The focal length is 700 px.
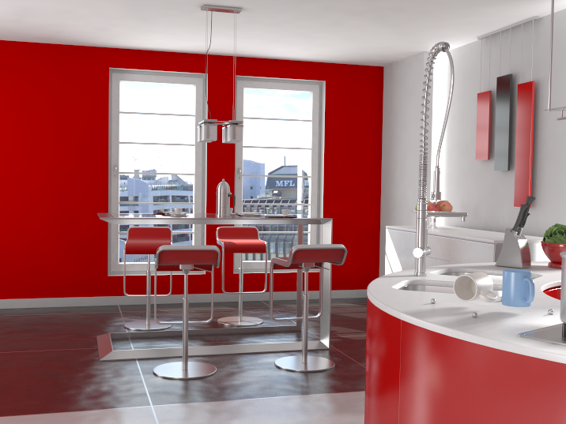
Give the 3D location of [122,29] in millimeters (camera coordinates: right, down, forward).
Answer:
(-1422, -1614, 6208)

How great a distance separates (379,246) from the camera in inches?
313

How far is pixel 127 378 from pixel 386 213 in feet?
13.4

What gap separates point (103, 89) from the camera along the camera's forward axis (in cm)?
703

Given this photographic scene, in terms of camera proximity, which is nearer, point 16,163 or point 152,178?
point 16,163

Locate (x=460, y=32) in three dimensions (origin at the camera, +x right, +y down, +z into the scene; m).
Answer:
(1.55, -1.56, 6.12)

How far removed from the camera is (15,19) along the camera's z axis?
19.3 ft

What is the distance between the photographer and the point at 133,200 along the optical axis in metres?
7.28

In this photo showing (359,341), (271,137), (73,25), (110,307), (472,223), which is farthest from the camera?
(271,137)

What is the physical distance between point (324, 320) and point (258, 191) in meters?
2.58

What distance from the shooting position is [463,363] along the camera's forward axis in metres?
1.73

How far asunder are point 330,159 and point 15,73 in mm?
3347

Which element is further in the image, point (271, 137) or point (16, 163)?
point (271, 137)

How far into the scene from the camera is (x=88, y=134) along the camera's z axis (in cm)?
700

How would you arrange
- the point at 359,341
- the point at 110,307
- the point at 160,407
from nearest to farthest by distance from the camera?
the point at 160,407 → the point at 359,341 → the point at 110,307

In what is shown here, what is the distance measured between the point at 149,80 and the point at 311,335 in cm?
321

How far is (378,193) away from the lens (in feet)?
25.9

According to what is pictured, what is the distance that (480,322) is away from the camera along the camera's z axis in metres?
1.86

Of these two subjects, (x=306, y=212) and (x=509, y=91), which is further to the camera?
(x=306, y=212)

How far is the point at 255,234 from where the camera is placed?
21.5 ft

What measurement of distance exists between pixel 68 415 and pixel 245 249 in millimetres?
2686

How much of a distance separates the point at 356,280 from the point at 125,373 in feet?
12.5

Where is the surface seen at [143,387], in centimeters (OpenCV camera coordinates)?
(-85, 107, 426)
